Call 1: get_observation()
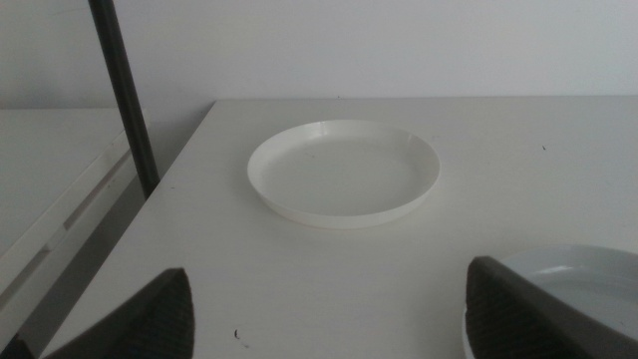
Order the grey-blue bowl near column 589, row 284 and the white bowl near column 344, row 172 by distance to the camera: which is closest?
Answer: grey-blue bowl
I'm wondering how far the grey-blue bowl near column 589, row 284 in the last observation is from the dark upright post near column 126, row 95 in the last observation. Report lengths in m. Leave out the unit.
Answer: 0.418
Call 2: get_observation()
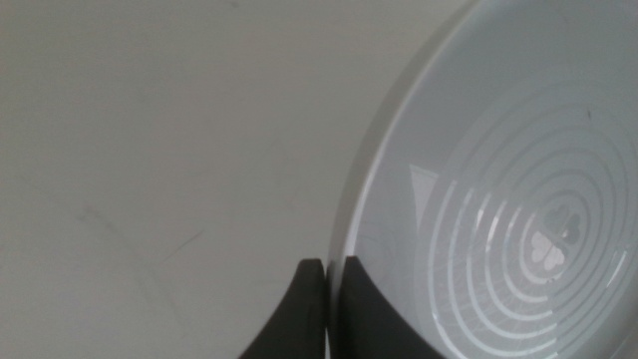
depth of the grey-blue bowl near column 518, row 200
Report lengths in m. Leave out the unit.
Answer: 0.155
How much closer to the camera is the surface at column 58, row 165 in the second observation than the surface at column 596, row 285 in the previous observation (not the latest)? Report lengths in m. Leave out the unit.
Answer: 0.141
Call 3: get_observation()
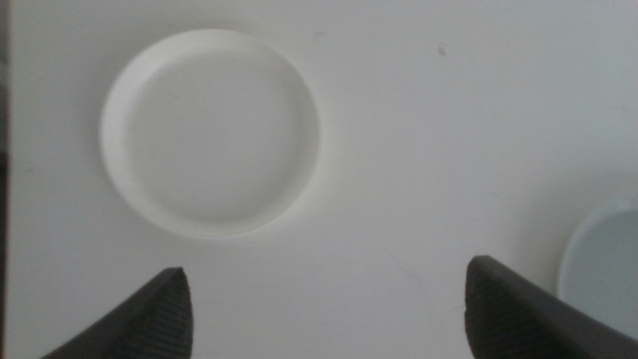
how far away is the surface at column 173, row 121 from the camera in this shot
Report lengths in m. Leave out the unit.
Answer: 0.392
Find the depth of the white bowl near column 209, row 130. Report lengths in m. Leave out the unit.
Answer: 0.391
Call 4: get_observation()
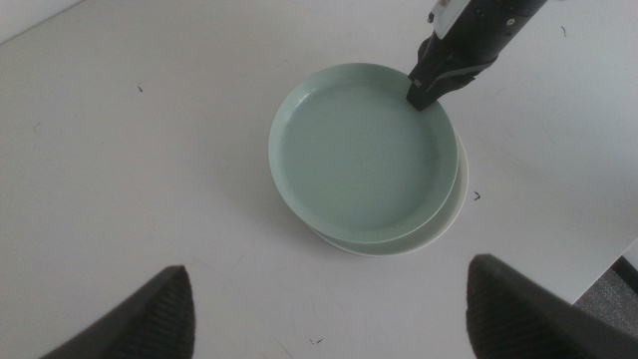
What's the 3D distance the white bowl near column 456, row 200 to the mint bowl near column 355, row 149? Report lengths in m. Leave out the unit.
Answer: 0.108
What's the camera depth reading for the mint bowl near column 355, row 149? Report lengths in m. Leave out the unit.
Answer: 0.438
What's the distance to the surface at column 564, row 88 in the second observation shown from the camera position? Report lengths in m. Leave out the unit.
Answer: 0.155
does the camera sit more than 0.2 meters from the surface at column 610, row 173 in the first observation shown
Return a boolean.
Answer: True
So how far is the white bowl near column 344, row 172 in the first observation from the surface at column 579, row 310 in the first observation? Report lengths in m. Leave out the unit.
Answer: 0.245
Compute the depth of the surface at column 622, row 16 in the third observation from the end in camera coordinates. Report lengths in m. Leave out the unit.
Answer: 0.156
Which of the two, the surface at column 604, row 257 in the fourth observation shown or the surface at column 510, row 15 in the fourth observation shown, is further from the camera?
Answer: surface at column 604, row 257 in the fourth observation shown
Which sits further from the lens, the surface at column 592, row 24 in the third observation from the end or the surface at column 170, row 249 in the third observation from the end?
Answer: surface at column 170, row 249 in the third observation from the end
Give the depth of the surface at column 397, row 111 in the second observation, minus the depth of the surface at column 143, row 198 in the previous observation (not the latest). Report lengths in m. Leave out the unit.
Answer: -0.238
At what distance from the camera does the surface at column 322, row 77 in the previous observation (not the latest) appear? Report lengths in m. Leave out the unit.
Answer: 0.405
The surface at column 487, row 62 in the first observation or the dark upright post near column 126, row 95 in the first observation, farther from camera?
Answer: surface at column 487, row 62 in the first observation
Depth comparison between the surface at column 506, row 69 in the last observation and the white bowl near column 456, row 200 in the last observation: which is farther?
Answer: surface at column 506, row 69 in the last observation
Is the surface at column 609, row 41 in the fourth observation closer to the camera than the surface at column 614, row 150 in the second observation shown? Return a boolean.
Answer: False
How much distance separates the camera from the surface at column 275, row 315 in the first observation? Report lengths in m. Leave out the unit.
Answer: 0.315
